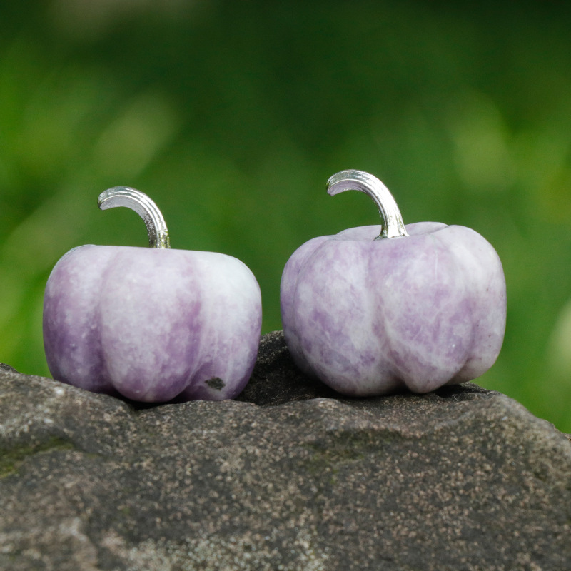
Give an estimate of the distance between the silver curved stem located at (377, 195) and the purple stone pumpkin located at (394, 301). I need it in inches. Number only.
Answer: 0.8
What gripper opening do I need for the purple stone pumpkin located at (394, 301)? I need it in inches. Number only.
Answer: 1.2
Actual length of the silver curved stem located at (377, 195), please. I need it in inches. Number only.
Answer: 0.5
